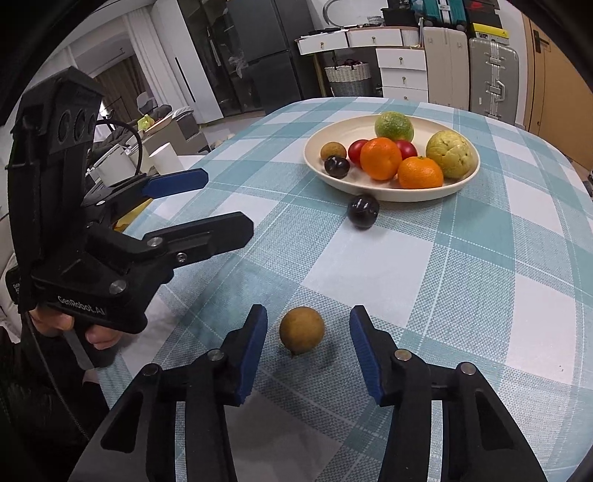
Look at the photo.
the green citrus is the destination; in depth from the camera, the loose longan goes farther
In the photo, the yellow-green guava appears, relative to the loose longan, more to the right.
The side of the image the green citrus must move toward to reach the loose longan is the left.
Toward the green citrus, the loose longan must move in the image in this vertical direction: up.
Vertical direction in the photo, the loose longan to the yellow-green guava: up.
